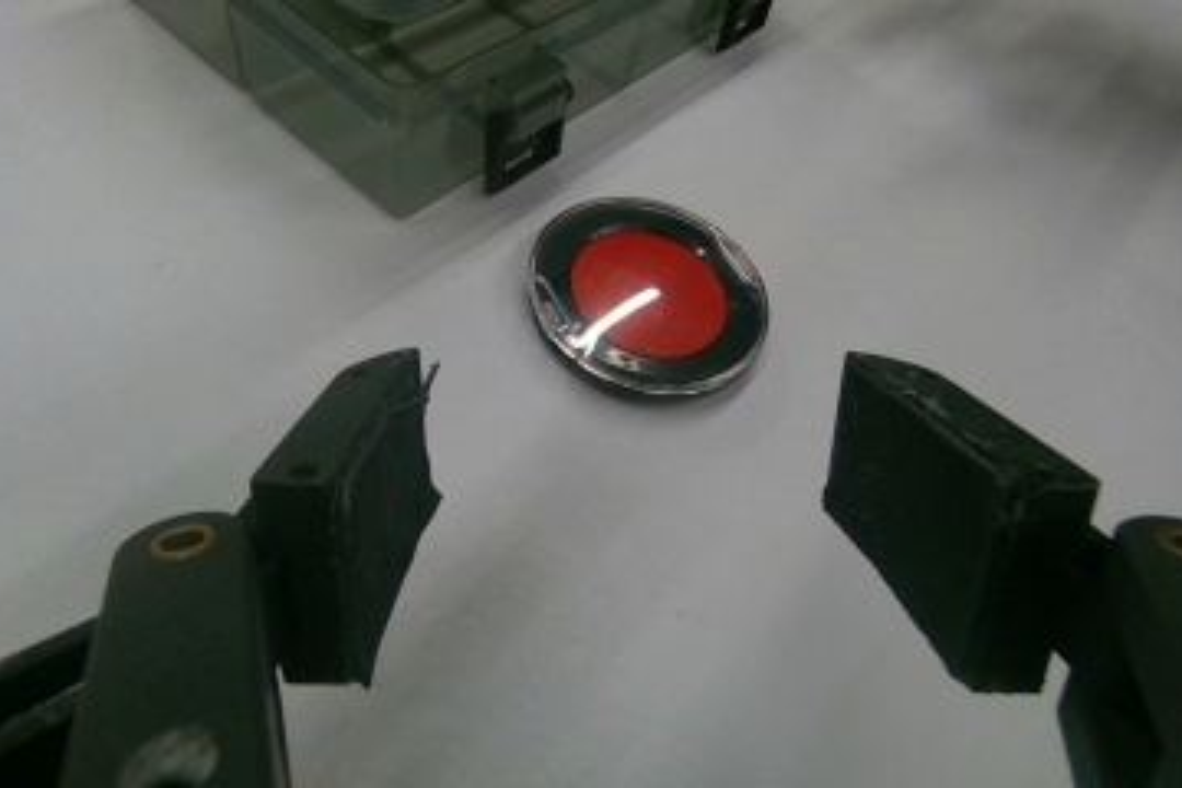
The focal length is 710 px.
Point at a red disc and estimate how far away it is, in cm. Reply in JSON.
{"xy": [648, 287], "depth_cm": 18.0}
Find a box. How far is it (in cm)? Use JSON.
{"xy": [428, 90], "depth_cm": 15.6}
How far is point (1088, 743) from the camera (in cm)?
6.2
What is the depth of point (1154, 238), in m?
0.243
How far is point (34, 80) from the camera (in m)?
0.191
